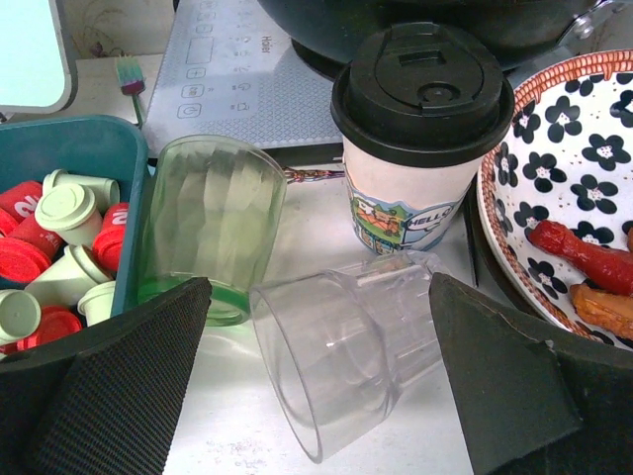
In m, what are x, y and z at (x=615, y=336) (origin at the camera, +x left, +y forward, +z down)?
(-0.150, 0.194, 0.049)

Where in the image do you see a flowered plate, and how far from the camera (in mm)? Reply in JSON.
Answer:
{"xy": [564, 178], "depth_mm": 244}

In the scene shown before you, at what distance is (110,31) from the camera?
450 mm

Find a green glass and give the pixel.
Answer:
[213,223]

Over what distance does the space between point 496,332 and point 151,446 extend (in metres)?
0.094

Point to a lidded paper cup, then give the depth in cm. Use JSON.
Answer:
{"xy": [420, 139], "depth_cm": 16.8}

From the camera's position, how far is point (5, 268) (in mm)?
246

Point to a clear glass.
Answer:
(346, 357)

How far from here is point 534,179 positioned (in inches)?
9.53

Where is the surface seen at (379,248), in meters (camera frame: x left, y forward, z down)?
(-0.039, 0.251, 0.006)

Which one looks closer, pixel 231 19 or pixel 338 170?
pixel 338 170

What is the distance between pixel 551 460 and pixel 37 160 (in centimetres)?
33.7

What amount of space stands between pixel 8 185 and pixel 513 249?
0.349 m

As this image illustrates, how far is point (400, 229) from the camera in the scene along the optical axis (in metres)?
0.225

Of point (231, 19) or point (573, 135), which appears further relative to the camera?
point (231, 19)

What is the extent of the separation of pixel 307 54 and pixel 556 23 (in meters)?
0.177

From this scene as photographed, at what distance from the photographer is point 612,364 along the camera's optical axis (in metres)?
0.062

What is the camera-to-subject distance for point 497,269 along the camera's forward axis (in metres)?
0.208

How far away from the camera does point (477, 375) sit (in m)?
0.106

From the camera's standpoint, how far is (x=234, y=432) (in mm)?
206

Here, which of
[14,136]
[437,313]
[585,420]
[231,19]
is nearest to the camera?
[585,420]
